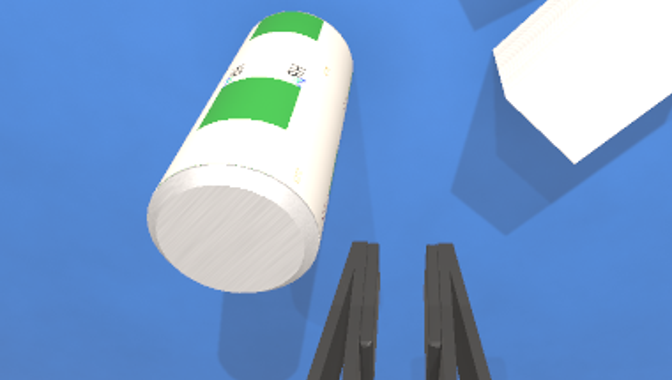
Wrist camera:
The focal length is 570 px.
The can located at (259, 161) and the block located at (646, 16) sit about 155 mm from each other.
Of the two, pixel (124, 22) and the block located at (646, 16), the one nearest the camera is the block located at (646, 16).
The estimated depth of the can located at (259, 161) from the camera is 176 mm.
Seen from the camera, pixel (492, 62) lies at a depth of 277 mm.
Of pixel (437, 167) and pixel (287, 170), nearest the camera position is pixel (287, 170).
